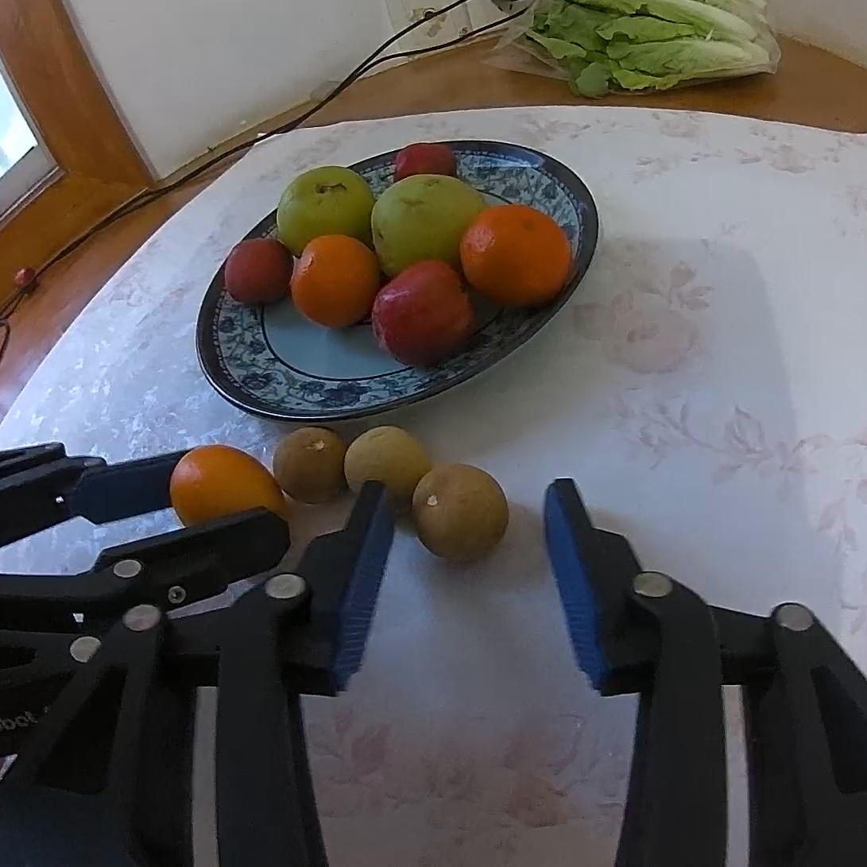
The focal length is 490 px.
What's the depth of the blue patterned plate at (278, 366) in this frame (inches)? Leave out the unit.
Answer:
7.1
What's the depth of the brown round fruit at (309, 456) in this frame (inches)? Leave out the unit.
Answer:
5.2
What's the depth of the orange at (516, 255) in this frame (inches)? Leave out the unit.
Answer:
5.7
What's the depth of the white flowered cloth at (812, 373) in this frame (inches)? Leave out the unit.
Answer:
5.2
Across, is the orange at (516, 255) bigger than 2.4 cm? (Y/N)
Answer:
Y
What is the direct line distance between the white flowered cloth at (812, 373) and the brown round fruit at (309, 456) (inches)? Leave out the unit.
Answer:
6.3
